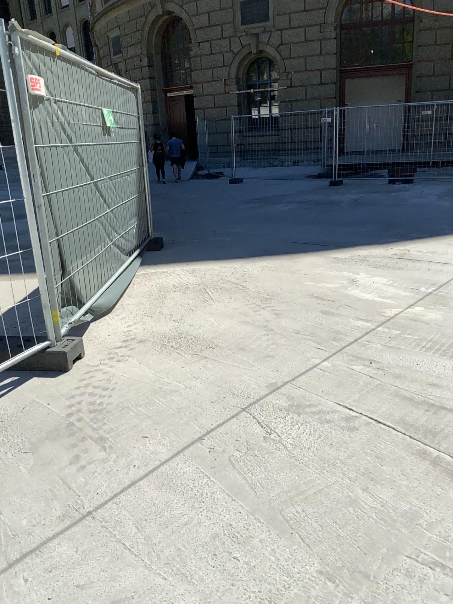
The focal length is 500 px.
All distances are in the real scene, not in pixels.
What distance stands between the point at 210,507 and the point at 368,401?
1114 millimetres

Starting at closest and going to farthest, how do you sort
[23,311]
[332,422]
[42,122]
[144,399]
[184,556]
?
[184,556] → [332,422] → [144,399] → [42,122] → [23,311]

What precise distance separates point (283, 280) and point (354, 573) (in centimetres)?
341

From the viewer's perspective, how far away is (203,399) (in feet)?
9.08

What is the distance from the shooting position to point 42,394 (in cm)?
289

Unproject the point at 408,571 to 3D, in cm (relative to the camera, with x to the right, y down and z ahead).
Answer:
(59, 89, 165)

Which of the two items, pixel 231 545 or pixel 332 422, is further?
pixel 332 422

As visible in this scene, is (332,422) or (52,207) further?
(52,207)

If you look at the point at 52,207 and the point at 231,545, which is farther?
the point at 52,207

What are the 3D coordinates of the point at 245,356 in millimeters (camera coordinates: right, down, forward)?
(117, 366, 3285)

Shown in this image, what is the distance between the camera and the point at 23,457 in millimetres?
2330

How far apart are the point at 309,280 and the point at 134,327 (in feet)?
6.14

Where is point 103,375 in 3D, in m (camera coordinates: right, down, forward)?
(-0.76, 0.46, 3.07)

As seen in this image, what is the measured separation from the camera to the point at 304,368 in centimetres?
310

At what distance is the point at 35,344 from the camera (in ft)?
11.4

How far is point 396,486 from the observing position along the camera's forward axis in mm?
2039

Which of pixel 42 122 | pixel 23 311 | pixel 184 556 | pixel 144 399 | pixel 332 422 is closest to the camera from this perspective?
pixel 184 556

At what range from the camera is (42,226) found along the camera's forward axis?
3.24 meters

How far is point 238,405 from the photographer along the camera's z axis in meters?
2.68

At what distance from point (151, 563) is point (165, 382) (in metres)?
1.31

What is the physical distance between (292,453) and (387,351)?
4.30ft

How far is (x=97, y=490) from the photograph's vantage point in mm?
2092

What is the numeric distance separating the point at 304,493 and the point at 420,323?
214 cm
